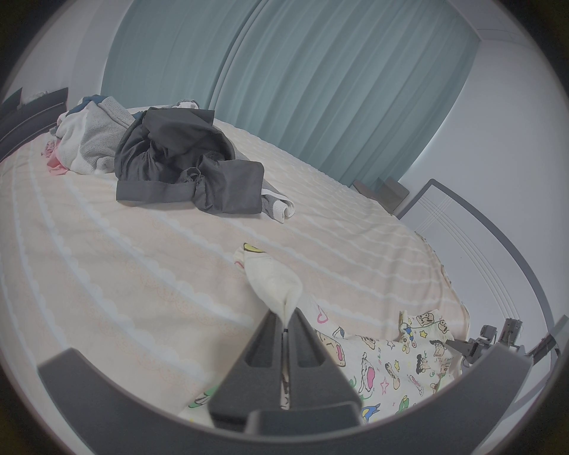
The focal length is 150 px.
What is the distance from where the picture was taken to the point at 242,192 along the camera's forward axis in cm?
28.3

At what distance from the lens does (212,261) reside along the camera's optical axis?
0.21 meters

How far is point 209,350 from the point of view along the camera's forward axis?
0.426ft

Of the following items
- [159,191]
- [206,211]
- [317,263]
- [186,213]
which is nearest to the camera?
[159,191]

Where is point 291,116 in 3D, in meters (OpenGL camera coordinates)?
(0.055, 0.838, -1.011)

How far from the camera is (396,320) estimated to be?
0.882 feet

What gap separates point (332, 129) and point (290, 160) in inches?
22.13

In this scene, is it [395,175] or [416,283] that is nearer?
[416,283]

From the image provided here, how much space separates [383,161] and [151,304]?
65.67 inches

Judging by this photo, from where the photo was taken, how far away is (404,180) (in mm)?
1148

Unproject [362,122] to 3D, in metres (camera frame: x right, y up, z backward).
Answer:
(0.619, 0.823, -0.982)

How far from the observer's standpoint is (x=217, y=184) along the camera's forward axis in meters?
0.27

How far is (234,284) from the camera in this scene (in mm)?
203

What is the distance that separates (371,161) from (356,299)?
1.37m

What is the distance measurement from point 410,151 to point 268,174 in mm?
1411

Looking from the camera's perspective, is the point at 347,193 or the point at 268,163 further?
the point at 347,193

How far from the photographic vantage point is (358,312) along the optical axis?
0.26 m

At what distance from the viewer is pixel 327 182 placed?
84.8cm

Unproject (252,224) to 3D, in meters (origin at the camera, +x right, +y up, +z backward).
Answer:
(-0.065, 0.007, -0.311)

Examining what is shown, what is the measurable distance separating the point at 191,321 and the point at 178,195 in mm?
205

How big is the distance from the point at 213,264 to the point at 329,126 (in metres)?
1.28

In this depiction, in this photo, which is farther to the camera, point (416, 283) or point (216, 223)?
point (416, 283)

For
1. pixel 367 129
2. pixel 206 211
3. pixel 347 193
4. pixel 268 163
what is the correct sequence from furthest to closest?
pixel 367 129 → pixel 347 193 → pixel 268 163 → pixel 206 211
